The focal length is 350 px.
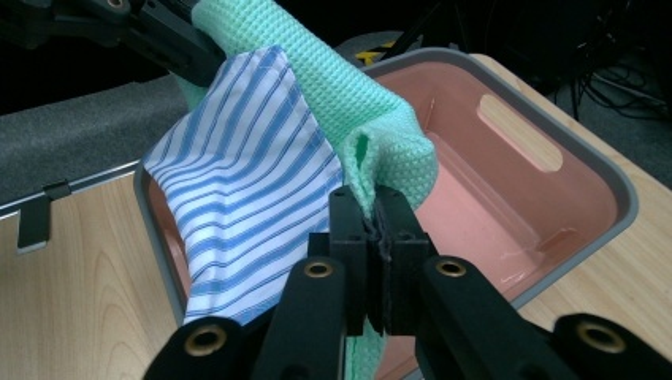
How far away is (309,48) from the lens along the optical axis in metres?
0.121

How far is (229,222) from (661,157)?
1.682 metres

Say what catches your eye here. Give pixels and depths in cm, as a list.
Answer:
- bare pink floor [490,206]: 30.0 cm
- blue-striped cloth [238,206]: 12.5 cm

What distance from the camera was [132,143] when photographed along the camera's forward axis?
123.8 cm

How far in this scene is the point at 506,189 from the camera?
0.968 feet

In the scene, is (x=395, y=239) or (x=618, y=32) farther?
(x=618, y=32)

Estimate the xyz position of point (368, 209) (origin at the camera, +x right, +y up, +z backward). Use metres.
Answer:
(0.009, -0.005, -0.094)

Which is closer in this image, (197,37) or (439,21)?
(197,37)

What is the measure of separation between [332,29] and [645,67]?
1.426 metres

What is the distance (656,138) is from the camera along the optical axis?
1312 millimetres

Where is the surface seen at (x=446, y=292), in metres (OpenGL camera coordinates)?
(0.020, -0.019, -0.062)

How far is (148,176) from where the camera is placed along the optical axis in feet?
0.697

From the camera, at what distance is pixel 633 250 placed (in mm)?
286

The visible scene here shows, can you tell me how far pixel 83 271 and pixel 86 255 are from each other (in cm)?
1.3

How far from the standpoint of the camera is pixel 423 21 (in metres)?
1.276

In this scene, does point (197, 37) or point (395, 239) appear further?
point (197, 37)

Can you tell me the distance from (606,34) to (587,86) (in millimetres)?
216

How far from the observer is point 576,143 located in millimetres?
234
